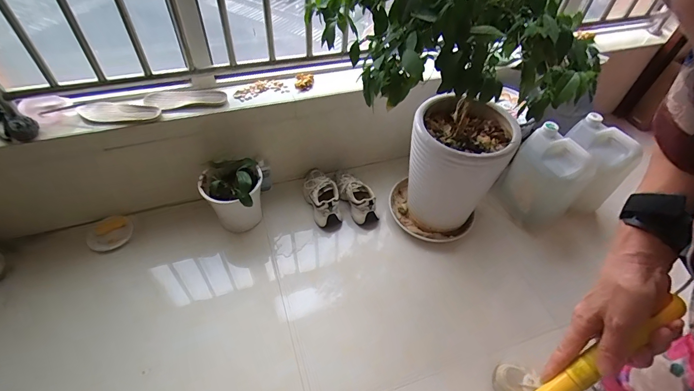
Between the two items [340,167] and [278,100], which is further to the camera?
[340,167]

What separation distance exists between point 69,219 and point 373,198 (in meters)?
1.11

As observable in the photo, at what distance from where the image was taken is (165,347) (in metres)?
1.12

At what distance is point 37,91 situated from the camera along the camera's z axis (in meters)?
1.08

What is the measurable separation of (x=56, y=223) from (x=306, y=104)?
3.267 feet

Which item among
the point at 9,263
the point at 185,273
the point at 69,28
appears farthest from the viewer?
the point at 185,273

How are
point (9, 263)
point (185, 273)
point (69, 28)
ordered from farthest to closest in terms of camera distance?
1. point (185, 273)
2. point (9, 263)
3. point (69, 28)

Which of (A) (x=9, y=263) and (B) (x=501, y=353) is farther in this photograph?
(A) (x=9, y=263)

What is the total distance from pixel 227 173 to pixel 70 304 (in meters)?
0.74

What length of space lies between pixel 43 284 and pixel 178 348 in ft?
1.87

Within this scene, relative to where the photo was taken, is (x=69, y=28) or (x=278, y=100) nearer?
(x=69, y=28)

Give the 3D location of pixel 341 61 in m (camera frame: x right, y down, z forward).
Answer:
(-0.021, -0.495, 1.348)

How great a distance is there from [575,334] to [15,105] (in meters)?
1.44

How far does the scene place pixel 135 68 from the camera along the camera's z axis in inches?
43.64

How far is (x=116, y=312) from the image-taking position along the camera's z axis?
1.45 meters

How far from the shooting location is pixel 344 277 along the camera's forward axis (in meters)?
2.13

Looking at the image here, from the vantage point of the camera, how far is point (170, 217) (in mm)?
1370

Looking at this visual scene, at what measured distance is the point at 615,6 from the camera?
1541mm

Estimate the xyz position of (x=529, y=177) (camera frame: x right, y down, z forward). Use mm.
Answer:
(630, -61, 1259)

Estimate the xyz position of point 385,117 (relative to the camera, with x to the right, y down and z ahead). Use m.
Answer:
(0.152, -0.307, 1.438)

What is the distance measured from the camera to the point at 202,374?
3.487ft

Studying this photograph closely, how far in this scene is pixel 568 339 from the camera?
1.287 ft

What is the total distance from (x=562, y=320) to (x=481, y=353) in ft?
0.97
